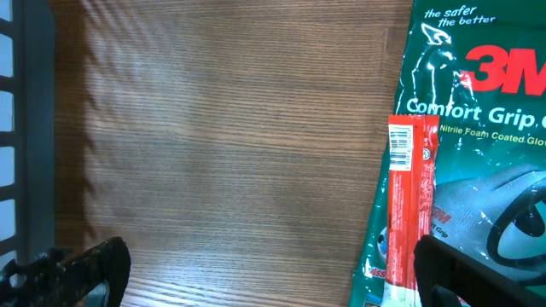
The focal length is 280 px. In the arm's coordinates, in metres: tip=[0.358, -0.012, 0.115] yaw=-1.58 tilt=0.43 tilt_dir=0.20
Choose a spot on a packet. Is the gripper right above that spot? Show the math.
Packet: at (473, 73)
Where the gripper would land: (287, 191)
Offset right in the image: about 0.122 m
Offset up in the image: about 0.086 m
Image right, in the arm's axes = (cos(yaw), sin(yaw)) = (cos(-1.58), sin(-1.58)) = (-0.009, -1.000)
Image up, in the arm's axes = (-sin(yaw), cos(yaw)) = (1.000, -0.009)
Move = offset right * image right + offset up * image up = 0.122 * (-0.009, -1.000) + 0.086 * (1.000, -0.009) = (0.085, -0.123) m
New position = tip + move = (0.358, -0.012) + (0.085, -0.123) = (0.443, -0.135) m
Distance to move = sqrt(0.085^2 + (-0.123)^2) = 0.150 m
Lined up (within 0.02 m)? 0.150 >= 0.02, so no
